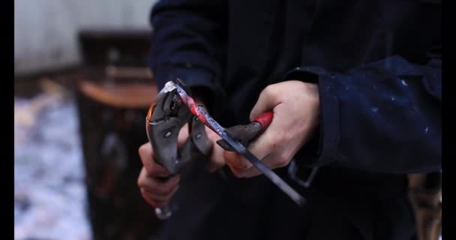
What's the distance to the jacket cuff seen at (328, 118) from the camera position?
98.7 centimeters
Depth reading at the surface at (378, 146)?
103.3 centimeters
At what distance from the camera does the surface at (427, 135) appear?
102.3 centimeters
